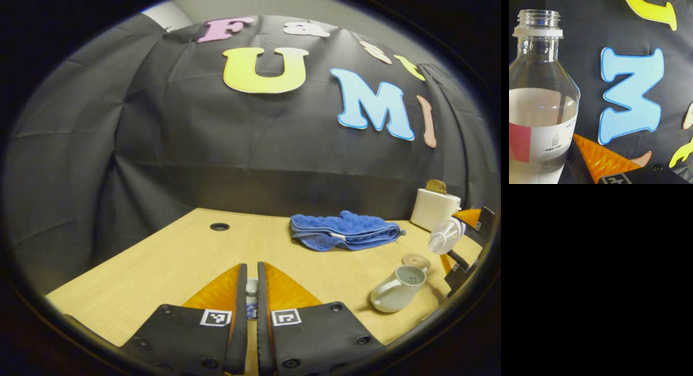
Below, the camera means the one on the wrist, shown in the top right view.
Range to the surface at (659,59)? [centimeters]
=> Around 66.6 centimeters.
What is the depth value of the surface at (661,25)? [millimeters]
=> That's 660 millimeters.
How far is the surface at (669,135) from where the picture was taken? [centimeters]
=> Its depth is about 78.6 centimeters.
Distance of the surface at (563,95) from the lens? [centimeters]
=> Roughly 10.2 centimeters.
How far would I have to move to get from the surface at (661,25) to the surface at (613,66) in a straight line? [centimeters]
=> 32.2 centimeters
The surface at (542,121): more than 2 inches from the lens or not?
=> yes
